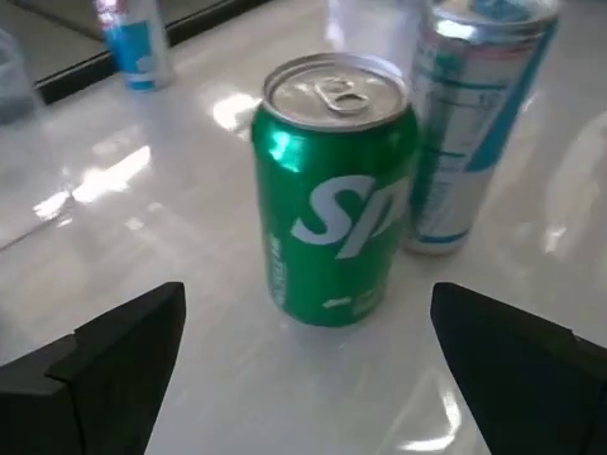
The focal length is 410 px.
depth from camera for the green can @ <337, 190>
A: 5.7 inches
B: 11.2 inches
A
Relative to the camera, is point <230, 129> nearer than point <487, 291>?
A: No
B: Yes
A
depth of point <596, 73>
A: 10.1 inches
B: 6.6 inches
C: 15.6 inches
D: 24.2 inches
C
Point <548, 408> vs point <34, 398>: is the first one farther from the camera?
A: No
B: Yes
B
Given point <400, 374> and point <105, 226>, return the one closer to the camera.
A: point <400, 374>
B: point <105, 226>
A
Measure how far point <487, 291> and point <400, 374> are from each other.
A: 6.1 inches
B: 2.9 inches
B
